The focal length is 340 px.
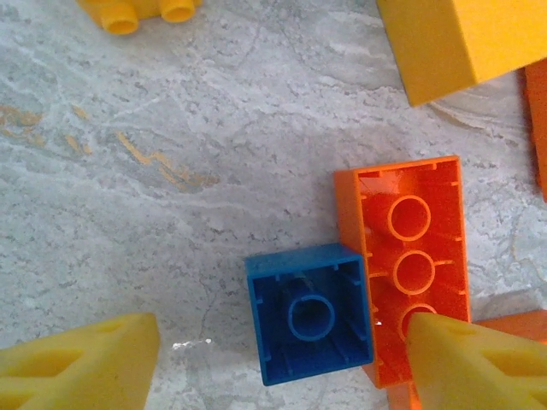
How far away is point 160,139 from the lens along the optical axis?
0.338ft

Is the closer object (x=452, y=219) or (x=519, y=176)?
(x=452, y=219)

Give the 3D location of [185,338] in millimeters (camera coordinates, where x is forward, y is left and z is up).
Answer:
(109, 30, -44)

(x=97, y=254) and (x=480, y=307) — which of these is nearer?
(x=97, y=254)

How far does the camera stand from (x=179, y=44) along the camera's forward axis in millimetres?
101

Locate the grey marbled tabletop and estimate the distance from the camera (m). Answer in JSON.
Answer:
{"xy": [171, 171], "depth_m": 0.104}

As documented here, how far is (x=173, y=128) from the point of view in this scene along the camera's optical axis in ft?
0.339

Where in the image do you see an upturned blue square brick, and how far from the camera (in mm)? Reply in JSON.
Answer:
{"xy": [311, 312], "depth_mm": 99}

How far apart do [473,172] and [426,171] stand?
0.087ft

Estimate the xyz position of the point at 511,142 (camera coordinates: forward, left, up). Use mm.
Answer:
(120, -85, 23)

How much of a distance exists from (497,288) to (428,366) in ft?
0.213

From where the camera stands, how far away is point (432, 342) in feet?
0.257

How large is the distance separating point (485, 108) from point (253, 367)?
12.2 cm

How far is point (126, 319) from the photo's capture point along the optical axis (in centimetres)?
8.2

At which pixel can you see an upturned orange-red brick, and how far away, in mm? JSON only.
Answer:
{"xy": [410, 264], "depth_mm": 101}

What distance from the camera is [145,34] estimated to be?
0.100 metres

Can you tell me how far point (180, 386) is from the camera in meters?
0.111

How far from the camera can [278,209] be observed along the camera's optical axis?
11.0 cm

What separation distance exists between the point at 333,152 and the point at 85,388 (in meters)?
0.090

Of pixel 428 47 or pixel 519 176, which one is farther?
pixel 519 176
